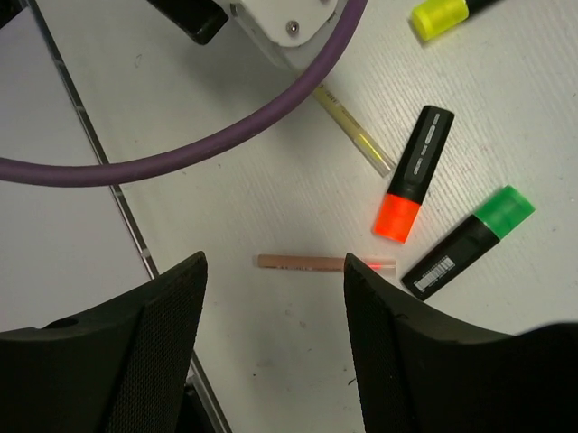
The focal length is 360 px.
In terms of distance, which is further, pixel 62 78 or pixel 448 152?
pixel 62 78

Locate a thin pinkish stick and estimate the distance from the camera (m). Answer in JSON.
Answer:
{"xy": [302, 262], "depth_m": 0.295}

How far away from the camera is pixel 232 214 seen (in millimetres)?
315

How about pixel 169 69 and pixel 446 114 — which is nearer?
pixel 446 114

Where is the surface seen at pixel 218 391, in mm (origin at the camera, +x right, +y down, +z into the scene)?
(-66, 158, 326)

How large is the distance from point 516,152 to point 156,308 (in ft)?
0.898

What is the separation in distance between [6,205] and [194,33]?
32.2 centimetres

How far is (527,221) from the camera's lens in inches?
10.25

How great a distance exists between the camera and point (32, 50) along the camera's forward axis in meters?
0.357

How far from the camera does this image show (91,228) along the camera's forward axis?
34.8 centimetres

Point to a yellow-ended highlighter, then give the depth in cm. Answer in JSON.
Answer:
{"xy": [442, 13], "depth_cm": 25.5}

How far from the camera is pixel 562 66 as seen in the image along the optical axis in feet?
0.825

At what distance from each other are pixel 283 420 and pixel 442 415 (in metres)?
0.291

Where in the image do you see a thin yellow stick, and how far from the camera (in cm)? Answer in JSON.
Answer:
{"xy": [352, 132], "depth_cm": 28.3}

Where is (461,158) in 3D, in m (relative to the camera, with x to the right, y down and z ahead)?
(0.132, -0.049, 0.269)

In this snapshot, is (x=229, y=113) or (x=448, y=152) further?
(x=229, y=113)

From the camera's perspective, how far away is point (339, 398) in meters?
0.299

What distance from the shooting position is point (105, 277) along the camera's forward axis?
0.347m

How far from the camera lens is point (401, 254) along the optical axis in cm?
28.2

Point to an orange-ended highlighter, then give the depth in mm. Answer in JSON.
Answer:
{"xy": [413, 171], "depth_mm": 264}

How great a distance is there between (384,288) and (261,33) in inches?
4.81

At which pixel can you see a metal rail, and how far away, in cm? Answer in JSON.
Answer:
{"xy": [90, 145], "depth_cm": 34.5}
